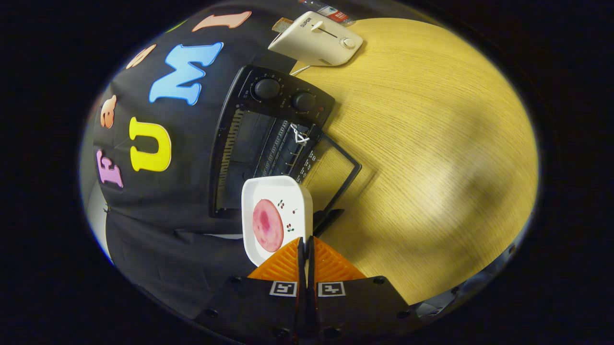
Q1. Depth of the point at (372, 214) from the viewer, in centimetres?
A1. 19.8 cm

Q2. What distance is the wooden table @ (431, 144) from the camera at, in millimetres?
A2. 140 mm

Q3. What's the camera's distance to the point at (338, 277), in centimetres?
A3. 7.5 cm

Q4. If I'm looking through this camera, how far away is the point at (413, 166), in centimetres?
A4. 16.2 cm

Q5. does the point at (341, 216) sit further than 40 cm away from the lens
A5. No

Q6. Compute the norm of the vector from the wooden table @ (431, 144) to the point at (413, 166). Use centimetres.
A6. 4.2 cm

